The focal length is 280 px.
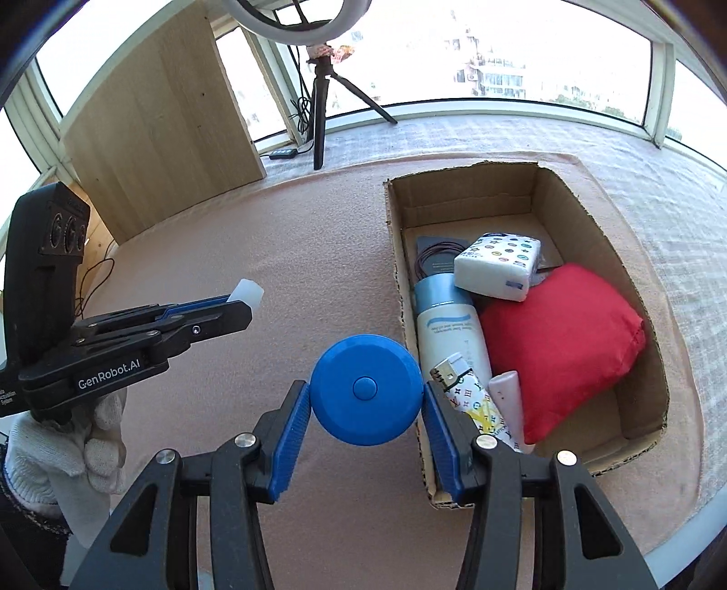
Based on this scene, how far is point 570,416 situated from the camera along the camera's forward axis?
0.156 m

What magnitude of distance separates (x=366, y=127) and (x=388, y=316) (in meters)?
0.439

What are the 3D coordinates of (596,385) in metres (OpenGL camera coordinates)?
(0.135, -0.041, -0.118)

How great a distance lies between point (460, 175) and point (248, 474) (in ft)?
0.897

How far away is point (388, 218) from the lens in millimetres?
208

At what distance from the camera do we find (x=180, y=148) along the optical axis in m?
0.383

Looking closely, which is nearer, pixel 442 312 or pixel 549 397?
pixel 549 397

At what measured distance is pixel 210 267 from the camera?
346 mm

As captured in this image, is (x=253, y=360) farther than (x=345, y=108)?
No

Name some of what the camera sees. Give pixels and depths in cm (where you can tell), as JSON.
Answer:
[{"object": "white bottle", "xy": [450, 336], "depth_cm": 18.0}, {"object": "cardboard box", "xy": [400, 253]}, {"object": "tissue pack", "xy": [500, 265], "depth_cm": 16.4}, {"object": "red pouch", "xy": [563, 340], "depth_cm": 13.6}, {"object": "round blue disc", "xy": [365, 390], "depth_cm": 11.4}, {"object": "patterned lighter", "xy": [472, 399], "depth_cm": 14.7}]

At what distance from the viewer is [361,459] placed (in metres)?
0.187

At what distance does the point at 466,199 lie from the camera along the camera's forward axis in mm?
251

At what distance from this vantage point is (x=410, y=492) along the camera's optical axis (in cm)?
16.6

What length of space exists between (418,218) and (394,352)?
19.6cm

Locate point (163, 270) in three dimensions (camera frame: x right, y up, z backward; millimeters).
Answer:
(-348, 77, -390)

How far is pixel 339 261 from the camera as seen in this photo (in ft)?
0.944

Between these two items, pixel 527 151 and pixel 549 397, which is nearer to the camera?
pixel 549 397

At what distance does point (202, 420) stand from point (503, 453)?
0.268 meters
